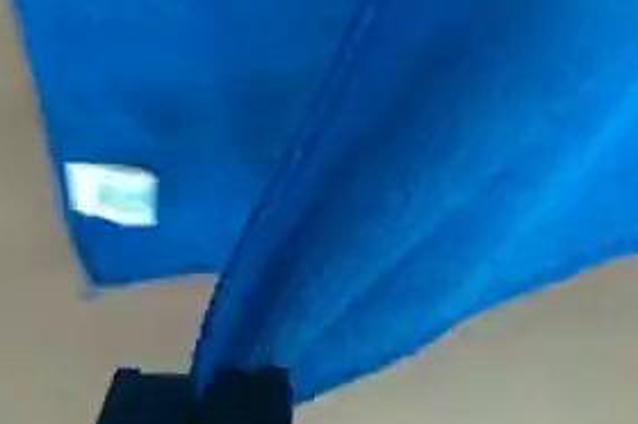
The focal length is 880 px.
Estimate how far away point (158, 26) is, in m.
0.315
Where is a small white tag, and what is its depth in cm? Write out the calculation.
Location: (121, 194)
Opposite edges: (67, 192), (156, 198)
Apparent size = sqrt((156 - 67)**2 + (198 - 192)**2) = 89 px
Physical size ~ 3.5 cm
Depth = focal length * physical size / apparent size = 880 * 3.5 / 89 = 34.6 cm
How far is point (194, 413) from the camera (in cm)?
13.1
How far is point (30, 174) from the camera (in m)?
0.354
